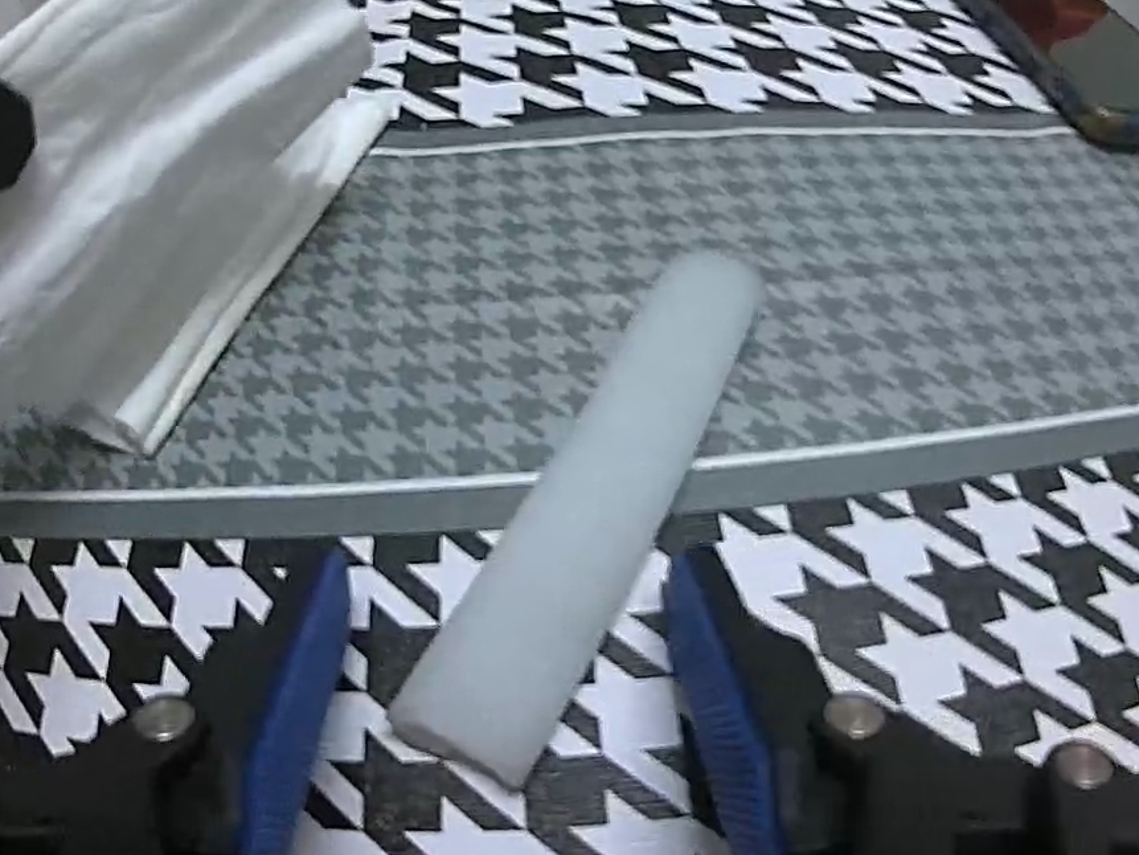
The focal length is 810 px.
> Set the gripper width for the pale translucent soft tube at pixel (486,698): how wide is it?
2.2 cm
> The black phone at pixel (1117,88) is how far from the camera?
20.5 cm
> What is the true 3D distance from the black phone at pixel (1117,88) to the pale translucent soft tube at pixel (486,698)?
26.9 cm
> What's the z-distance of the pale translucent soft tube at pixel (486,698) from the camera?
11.1 cm
